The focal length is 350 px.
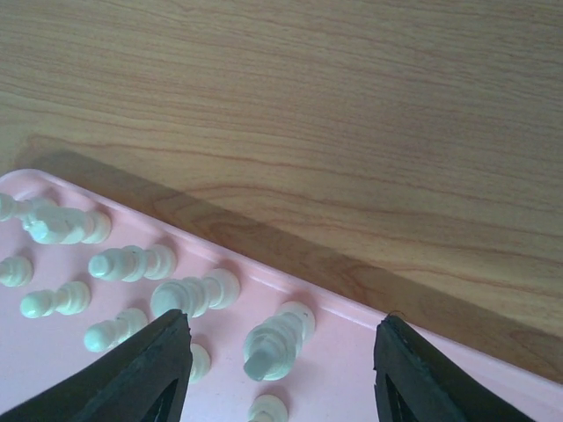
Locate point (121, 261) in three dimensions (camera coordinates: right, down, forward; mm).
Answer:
(-60, 19, 129)

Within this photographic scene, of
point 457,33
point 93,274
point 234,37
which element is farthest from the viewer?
point 234,37

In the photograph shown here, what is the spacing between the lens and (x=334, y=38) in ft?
0.523

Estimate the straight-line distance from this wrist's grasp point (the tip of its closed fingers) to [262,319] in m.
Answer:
0.058

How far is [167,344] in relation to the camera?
0.245 feet

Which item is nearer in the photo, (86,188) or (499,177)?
(499,177)

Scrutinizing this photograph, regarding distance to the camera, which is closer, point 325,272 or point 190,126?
point 325,272

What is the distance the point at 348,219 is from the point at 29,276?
168 millimetres

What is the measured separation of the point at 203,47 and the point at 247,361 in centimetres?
15.1

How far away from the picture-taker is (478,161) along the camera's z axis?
141 mm

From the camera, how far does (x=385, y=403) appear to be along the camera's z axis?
0.083m

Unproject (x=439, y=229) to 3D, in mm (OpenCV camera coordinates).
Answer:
(65, 8, 141)

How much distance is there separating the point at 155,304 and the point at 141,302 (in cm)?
6.1

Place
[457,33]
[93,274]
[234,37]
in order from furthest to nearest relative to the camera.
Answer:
1. [234,37]
2. [457,33]
3. [93,274]

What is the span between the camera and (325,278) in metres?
0.150

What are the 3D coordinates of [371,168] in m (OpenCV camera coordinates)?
(0.039, -0.018, 0.150)

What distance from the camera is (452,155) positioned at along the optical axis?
5.64 inches

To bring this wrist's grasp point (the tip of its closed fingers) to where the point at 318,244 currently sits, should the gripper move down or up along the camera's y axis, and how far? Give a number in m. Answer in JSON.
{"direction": "up", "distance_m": 0.019}

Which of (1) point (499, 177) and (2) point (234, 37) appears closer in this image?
(1) point (499, 177)

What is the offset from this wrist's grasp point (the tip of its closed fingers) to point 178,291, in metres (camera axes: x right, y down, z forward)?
(-0.035, -0.007, 0.017)

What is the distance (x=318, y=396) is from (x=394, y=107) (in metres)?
0.127

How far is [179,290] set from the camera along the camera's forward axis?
0.372 ft

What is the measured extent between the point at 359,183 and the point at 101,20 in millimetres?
169

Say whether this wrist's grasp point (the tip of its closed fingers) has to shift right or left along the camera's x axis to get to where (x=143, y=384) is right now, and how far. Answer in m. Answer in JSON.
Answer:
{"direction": "left", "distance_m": 0.027}

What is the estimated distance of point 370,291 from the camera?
0.145 metres

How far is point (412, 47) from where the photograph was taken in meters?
0.151

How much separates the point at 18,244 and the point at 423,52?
0.742 ft
